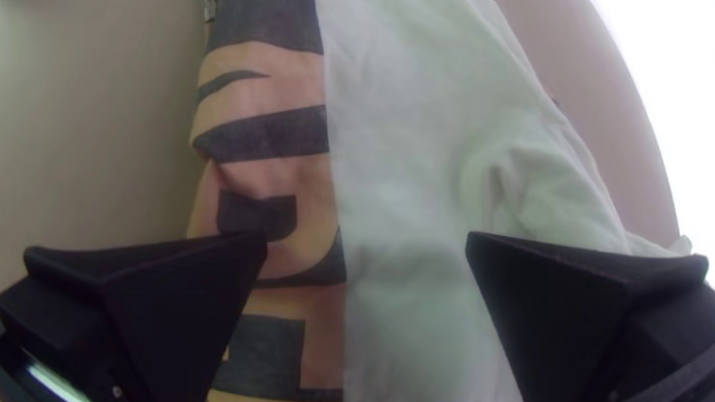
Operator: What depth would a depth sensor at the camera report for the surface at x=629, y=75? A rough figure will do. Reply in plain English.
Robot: The surface at x=629, y=75 appears at a camera distance of 22 cm.
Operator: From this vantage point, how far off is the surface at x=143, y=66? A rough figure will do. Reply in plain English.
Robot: From the lens, the surface at x=143, y=66 is about 15 cm away.
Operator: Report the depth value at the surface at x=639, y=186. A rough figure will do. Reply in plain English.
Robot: The camera sees the surface at x=639, y=186 at a depth of 20 cm.
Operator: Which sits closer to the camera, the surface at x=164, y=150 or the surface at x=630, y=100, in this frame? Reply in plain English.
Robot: In the comparison between the surface at x=164, y=150 and the surface at x=630, y=100, the closer to the camera is the surface at x=164, y=150.
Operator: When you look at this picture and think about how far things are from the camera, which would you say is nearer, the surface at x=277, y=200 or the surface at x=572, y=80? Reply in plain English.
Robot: The surface at x=277, y=200 and the surface at x=572, y=80 differ in depth, and the closer of them is the surface at x=277, y=200.
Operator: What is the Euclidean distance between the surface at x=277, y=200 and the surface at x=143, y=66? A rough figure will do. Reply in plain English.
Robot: distance from the surface at x=277, y=200 to the surface at x=143, y=66 is roughly 13 cm
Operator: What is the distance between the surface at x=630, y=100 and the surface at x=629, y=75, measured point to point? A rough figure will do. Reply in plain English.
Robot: The distance of the surface at x=630, y=100 from the surface at x=629, y=75 is about 3 cm.
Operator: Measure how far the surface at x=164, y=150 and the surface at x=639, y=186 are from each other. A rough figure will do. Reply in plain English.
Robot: distance from the surface at x=164, y=150 to the surface at x=639, y=186 is roughly 35 cm
